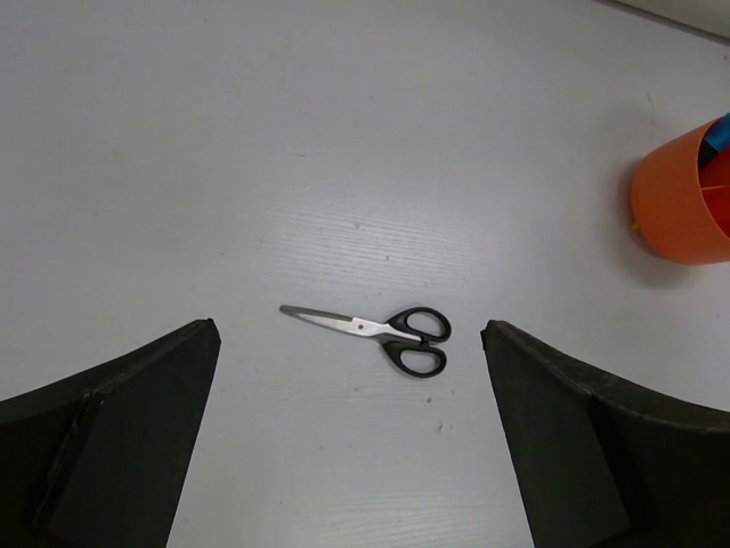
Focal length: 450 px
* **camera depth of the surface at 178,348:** 12 cm
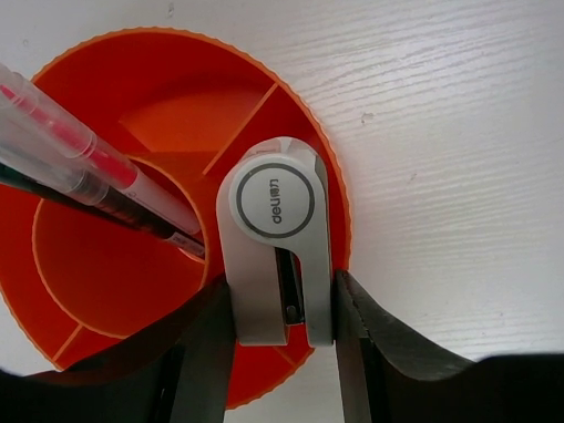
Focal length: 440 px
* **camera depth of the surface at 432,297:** 24 cm
